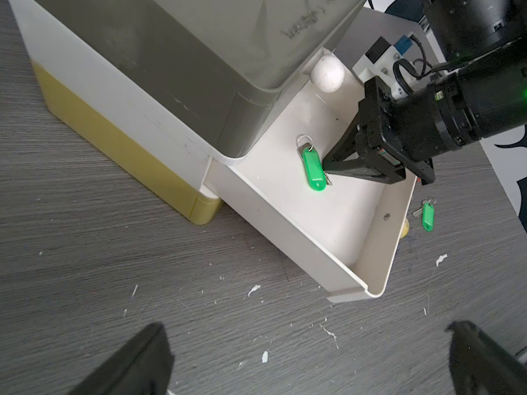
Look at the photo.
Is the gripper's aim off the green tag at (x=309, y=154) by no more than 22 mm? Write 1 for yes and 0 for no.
0
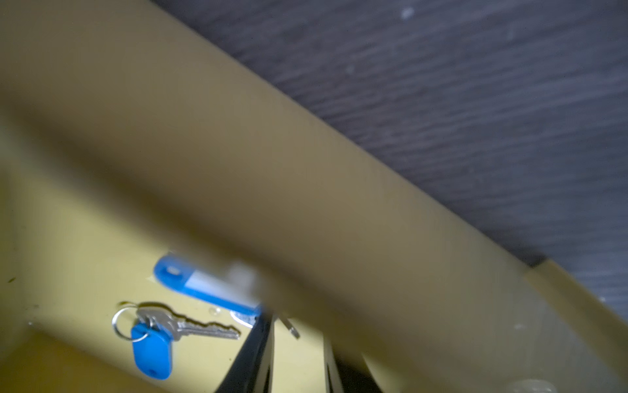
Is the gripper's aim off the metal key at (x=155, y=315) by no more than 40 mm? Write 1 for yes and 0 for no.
0
